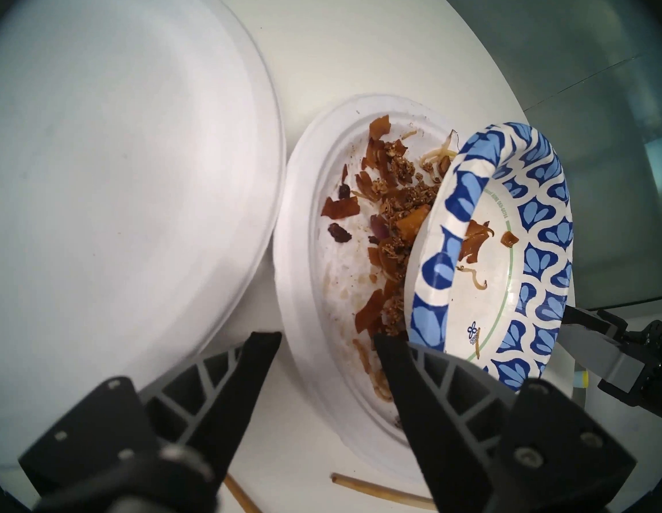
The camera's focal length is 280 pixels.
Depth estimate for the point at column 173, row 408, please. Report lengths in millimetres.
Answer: 62
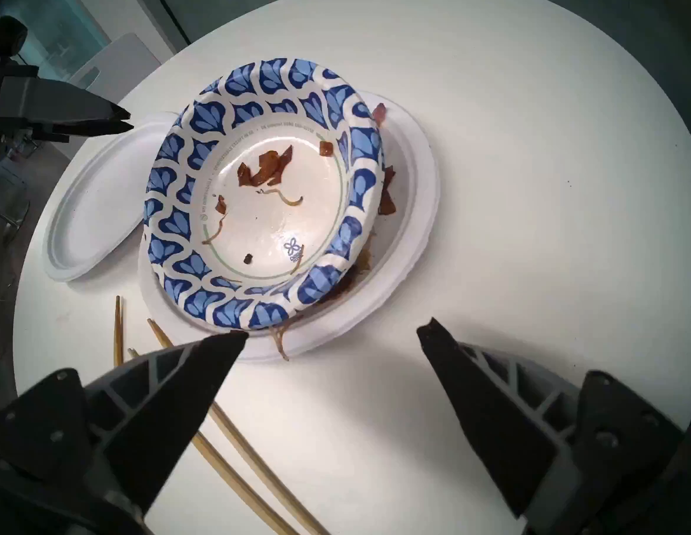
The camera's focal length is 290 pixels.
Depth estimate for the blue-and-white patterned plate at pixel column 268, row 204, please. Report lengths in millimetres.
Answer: 212
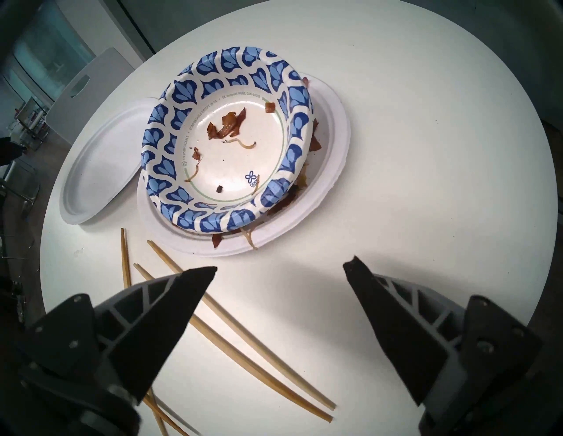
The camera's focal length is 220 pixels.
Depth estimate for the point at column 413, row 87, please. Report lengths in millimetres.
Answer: 229
